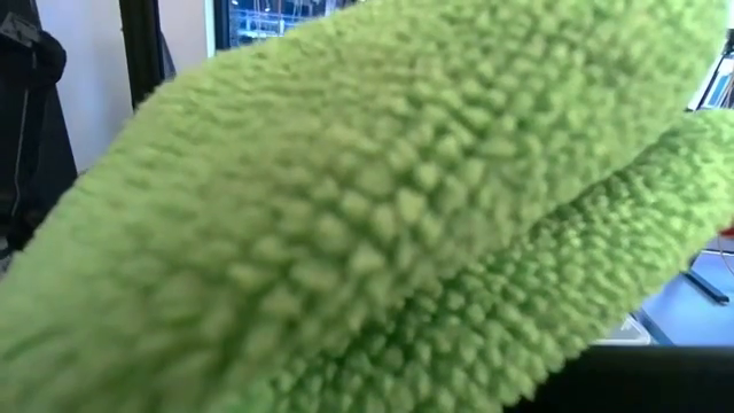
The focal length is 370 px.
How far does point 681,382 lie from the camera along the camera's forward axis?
36 mm

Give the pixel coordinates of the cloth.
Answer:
[379,207]

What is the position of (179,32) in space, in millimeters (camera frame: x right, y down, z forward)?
(-1632, -1454, 3086)

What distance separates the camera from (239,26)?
10.865 ft

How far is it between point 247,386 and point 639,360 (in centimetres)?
3.8

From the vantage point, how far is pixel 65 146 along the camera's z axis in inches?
90.35

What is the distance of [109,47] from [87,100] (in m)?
0.448

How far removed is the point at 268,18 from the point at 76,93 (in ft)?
5.317

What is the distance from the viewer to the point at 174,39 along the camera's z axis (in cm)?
308.0

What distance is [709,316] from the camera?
91.90 inches

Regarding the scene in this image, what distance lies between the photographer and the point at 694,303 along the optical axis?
2.440 meters

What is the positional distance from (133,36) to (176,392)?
58.6 centimetres

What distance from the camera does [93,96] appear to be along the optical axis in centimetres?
277.2

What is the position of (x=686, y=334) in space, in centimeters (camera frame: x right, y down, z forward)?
(180.8, 74.3, 213.1)

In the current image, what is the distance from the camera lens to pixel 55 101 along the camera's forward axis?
2.173 meters
